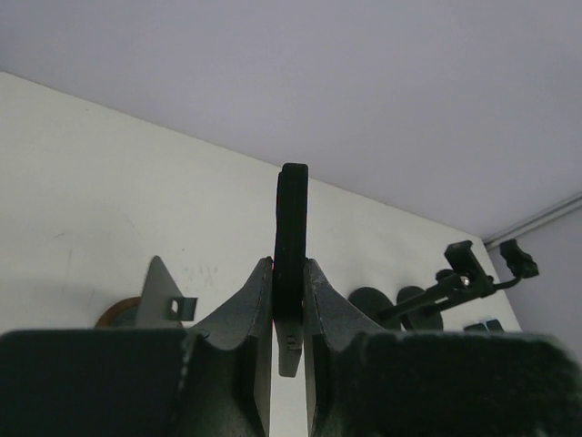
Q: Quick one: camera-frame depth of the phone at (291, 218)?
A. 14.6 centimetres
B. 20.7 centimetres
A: A
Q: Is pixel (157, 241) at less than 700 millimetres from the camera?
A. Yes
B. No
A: A
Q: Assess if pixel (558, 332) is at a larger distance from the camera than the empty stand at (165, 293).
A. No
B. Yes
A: B
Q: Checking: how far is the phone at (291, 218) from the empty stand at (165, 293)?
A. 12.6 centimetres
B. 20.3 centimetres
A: B
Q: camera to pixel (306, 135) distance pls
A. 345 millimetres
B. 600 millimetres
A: B
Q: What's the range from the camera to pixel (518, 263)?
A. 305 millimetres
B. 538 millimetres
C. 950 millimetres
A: B
